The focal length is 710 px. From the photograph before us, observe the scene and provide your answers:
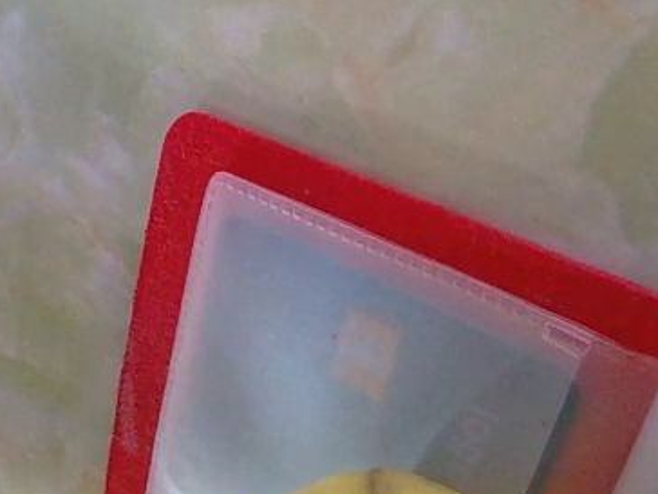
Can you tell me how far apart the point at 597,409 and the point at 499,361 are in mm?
12

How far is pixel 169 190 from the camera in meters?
0.111

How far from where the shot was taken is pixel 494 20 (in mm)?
79

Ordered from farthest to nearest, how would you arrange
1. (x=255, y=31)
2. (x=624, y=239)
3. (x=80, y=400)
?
(x=80, y=400)
(x=255, y=31)
(x=624, y=239)

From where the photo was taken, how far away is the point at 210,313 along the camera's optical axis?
10.8 cm

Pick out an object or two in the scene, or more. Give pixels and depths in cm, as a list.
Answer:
- card holder (165,285): 11.4 cm

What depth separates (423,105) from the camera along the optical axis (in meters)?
0.085

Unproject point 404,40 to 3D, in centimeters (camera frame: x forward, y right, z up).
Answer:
(8.5, 0.9, 2.5)

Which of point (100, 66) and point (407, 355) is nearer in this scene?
point (407, 355)

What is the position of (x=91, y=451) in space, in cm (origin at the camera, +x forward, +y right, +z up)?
(13.7, -4.5, -3.9)

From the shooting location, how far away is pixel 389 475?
8.8 centimetres

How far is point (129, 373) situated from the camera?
123 mm

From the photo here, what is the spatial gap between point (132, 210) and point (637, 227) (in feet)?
0.259

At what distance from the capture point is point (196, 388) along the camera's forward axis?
11.3 cm

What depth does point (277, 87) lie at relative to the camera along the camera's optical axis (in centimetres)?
9.7

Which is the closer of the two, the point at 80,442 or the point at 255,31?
the point at 255,31
